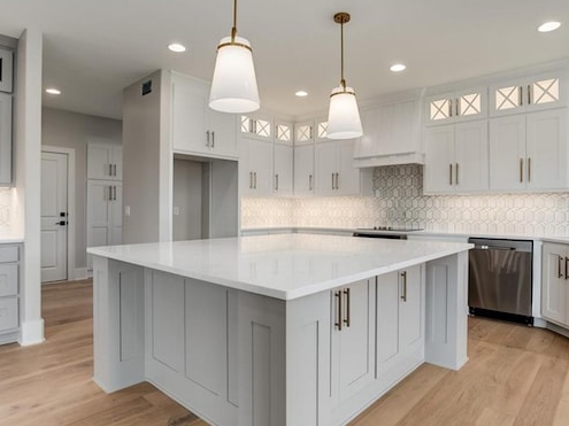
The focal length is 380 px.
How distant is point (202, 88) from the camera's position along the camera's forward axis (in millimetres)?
4304

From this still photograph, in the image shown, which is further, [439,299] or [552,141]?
[552,141]

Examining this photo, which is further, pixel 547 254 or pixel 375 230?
pixel 375 230

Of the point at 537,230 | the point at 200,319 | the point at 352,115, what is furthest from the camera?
the point at 537,230

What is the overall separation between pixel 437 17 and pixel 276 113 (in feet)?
10.1

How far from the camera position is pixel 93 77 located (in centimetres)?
429

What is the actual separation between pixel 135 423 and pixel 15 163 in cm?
264

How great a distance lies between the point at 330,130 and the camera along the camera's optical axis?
2.52 meters

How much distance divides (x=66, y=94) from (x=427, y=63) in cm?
439

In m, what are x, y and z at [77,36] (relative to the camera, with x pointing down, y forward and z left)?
(-1.51, 3.29, 1.76)

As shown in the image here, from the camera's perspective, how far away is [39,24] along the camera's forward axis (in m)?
3.09

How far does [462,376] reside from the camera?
2529mm

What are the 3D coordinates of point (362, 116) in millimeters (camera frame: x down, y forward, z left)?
(-1279, 4997, -1040)

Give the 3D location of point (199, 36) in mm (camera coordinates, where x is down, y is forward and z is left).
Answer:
(-1501, 3237, 717)

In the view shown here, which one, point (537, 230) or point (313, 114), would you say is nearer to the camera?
point (537, 230)

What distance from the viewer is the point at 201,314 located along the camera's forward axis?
2.02 meters

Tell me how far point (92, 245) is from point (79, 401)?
4.34 m

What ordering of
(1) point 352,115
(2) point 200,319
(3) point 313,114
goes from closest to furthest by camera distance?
(2) point 200,319 < (1) point 352,115 < (3) point 313,114

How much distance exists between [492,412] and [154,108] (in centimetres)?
392

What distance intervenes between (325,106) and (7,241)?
395cm

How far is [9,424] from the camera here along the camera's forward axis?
2038mm

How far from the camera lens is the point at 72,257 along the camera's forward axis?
232 inches

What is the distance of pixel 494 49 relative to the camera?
338 centimetres
